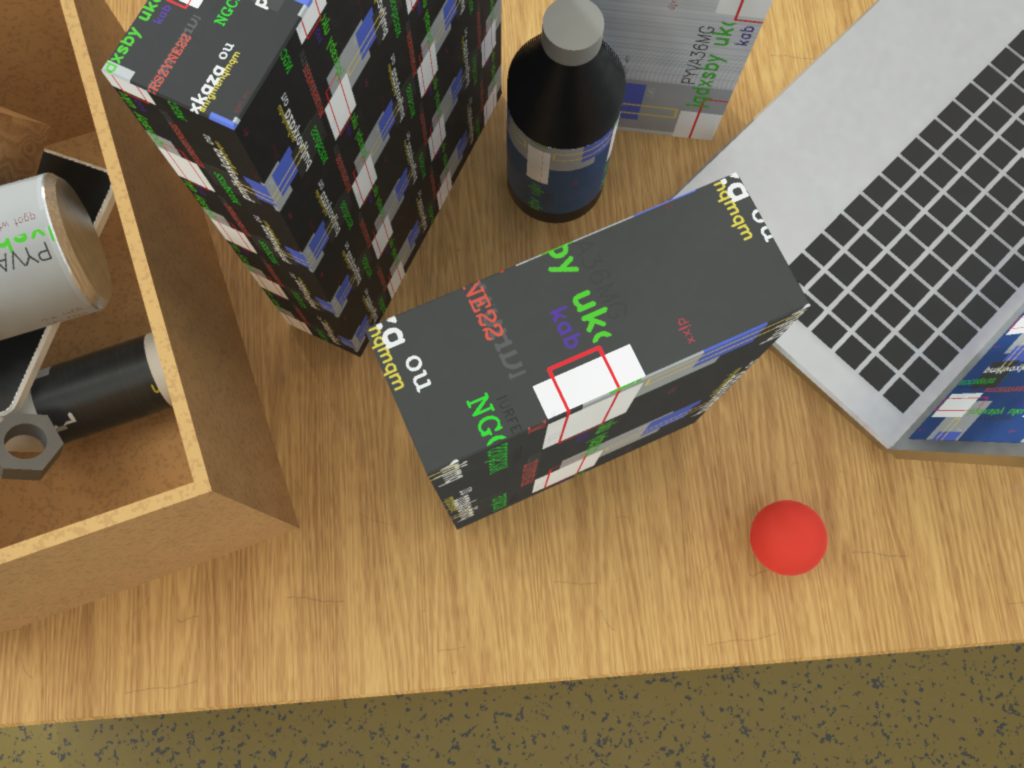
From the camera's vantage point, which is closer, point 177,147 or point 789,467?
point 177,147

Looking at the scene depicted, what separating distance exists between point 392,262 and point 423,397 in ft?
0.74

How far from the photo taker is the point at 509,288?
352mm

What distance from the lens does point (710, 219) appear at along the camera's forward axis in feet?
1.18

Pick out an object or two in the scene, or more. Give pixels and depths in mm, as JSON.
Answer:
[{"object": "box", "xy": [587, 348], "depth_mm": 346}, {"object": "nut", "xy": [33, 429], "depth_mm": 507}]

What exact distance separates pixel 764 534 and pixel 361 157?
29.7cm

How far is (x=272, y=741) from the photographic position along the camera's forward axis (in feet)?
4.07

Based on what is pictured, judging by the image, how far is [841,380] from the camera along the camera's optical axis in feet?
1.84

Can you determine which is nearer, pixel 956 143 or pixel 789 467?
pixel 789 467

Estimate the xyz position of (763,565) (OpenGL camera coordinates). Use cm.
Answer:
(14.4, -10.4, -52.8)

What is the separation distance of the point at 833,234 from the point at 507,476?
292 mm

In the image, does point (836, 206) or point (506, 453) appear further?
point (836, 206)

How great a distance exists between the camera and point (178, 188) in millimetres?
540

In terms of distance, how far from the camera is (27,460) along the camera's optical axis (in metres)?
0.49

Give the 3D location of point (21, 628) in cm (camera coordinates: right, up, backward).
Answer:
(-28.4, -14.1, -53.4)

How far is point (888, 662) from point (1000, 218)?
865 mm

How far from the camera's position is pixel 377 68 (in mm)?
398

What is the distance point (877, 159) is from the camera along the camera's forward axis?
1.962 feet
